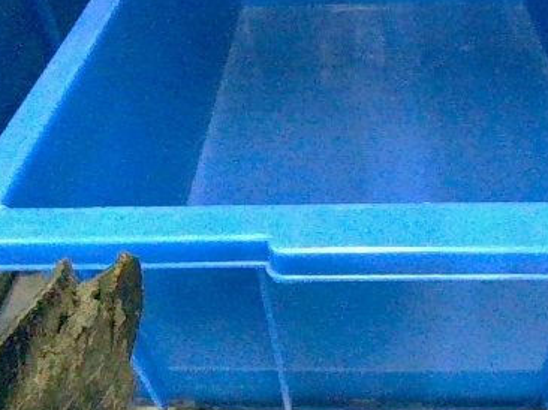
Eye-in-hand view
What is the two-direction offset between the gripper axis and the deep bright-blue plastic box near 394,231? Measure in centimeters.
right 0.7 centimeters / down 5.2 centimeters
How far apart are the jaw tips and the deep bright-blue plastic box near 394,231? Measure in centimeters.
roughly 9.6 centimeters
